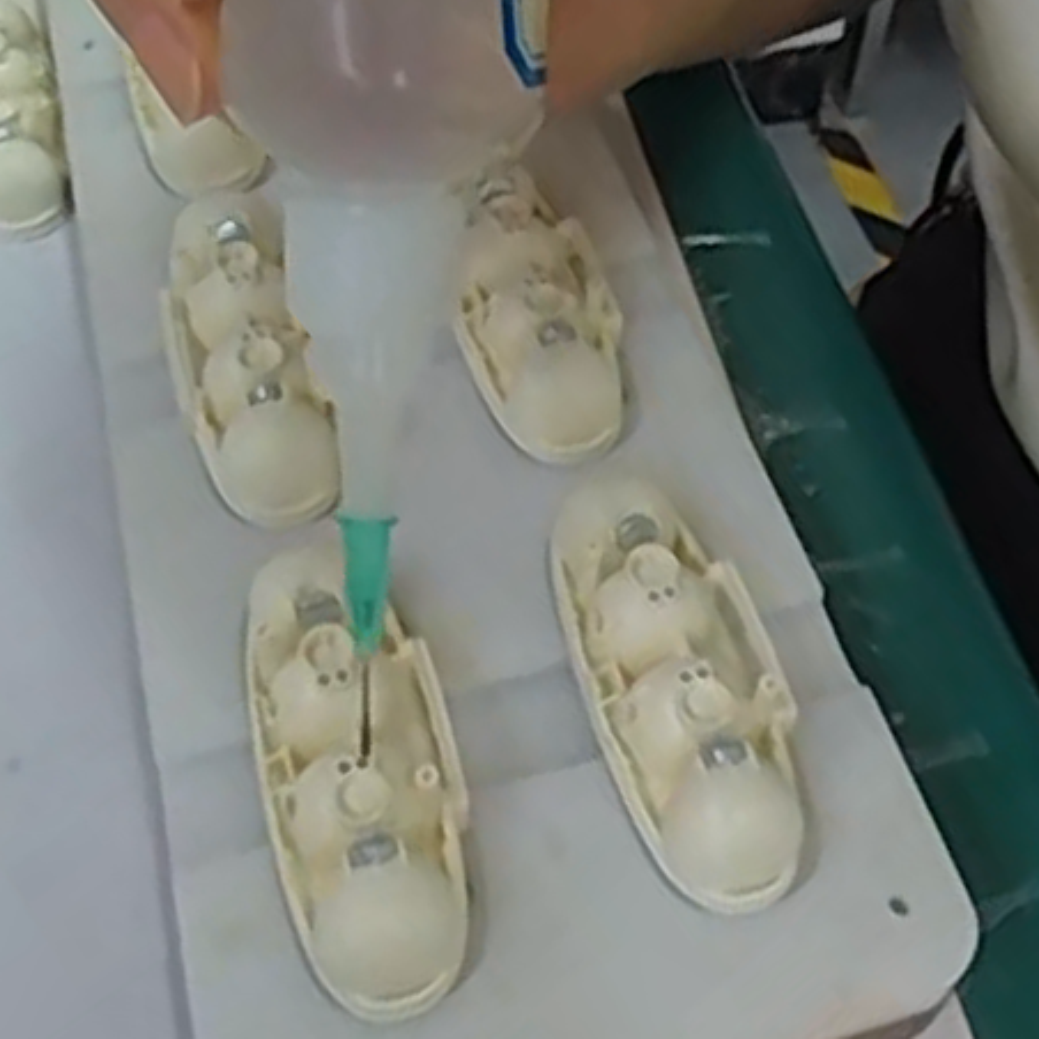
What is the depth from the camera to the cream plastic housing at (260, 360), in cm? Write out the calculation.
Edges: (202, 196), (288, 528)
Real size parallel to the image plane: about 5.5 cm
Size in the image = sqrt((288 - 202)^2 + (528 - 196)^2) = 343 px
Focal length: about 1520 px
Distance from the camera = focal length * real size / size in the image = 1520 * 5.5 / 343 = 24.4 cm
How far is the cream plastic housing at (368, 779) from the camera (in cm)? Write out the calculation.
Edges: (306, 545), (414, 1016)
Real size parallel to the image plane: about 6.4 cm
Size in the image = sqrt((414 - 306)^2 + (1016 - 545)^2) = 483 px
Distance from the camera = focal length * real size / size in the image = 1520 * 6.4 / 483 = 20.1 cm
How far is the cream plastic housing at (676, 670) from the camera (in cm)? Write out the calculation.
Edges: (600, 481), (766, 908)
Real size parallel to the image plane: about 6.3 cm
Size in the image = sqrt((766 - 600)^2 + (908 - 481)^2) = 458 px
Distance from the camera = focal length * real size / size in the image = 1520 * 6.3 / 458 = 20.9 cm
